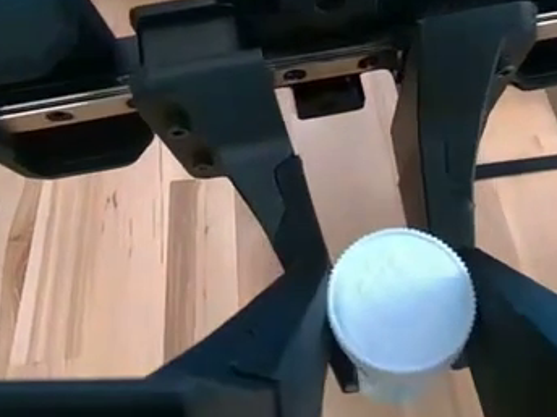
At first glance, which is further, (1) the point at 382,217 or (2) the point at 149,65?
(1) the point at 382,217

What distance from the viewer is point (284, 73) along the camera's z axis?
0.137 m

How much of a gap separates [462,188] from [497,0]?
5.2cm

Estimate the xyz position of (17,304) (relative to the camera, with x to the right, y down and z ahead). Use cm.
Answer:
(-15.6, 5.7, 34.3)

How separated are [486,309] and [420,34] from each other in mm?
72

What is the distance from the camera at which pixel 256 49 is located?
13.3 centimetres

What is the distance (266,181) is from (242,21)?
0.130 feet

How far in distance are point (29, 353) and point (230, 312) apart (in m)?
0.116

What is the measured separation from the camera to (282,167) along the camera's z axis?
0.123 metres

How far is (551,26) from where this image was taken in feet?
0.422

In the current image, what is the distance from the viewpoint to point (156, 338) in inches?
12.71

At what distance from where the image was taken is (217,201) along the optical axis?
362 mm

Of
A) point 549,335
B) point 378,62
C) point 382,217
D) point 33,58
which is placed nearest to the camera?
point 549,335

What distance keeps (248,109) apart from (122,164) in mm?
61

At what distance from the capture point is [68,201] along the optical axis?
375 millimetres

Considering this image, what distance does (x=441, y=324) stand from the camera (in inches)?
3.42

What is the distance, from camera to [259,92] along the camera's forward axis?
122mm

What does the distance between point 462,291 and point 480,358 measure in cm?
1.2

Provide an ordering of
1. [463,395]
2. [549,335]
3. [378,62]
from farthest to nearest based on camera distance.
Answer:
[463,395]
[378,62]
[549,335]

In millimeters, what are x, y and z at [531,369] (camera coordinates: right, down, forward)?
(35, 22, 68)

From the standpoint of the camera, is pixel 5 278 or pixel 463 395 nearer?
pixel 463 395

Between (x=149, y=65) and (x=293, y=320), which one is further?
(x=149, y=65)

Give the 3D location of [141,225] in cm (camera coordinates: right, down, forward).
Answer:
(-8.8, 1.0, 36.0)
